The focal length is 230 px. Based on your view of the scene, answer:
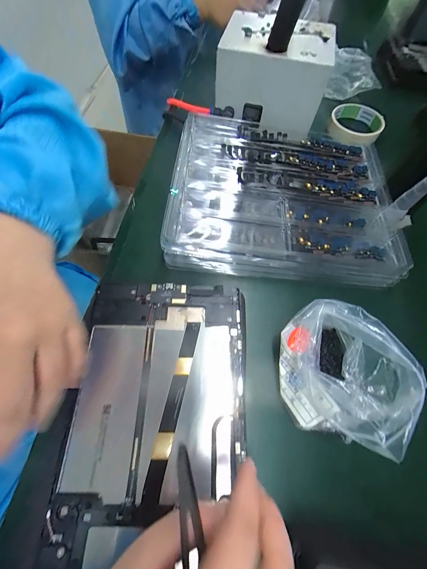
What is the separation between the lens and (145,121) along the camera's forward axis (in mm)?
776

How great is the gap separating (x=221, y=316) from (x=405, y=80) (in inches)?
25.08

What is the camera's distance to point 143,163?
71.4 cm

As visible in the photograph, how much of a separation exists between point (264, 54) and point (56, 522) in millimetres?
529

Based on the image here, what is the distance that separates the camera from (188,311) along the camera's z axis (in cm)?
24.1

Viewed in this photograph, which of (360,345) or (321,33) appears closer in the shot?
(360,345)

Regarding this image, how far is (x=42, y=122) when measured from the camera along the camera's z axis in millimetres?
208

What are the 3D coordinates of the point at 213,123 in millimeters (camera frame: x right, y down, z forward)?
(0, -230, 335)

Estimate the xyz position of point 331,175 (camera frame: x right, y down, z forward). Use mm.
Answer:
(157, -146, 313)

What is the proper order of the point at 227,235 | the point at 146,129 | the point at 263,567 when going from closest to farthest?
the point at 263,567 → the point at 227,235 → the point at 146,129

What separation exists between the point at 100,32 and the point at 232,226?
0.614m

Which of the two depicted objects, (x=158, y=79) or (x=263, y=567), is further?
(x=158, y=79)

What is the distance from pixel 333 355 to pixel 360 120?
441mm

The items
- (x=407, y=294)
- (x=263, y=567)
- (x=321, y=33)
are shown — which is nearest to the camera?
(x=263, y=567)

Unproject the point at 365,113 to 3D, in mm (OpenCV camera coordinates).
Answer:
(270, -304, 417)

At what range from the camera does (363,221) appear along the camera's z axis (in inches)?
11.57

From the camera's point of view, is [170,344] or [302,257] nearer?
[170,344]

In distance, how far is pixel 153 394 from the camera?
0.687 feet

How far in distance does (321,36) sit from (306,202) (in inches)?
10.08

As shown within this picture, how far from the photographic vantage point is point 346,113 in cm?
42.5

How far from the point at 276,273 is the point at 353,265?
8.2 centimetres

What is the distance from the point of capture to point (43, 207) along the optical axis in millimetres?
172

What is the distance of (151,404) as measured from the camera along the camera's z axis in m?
0.206
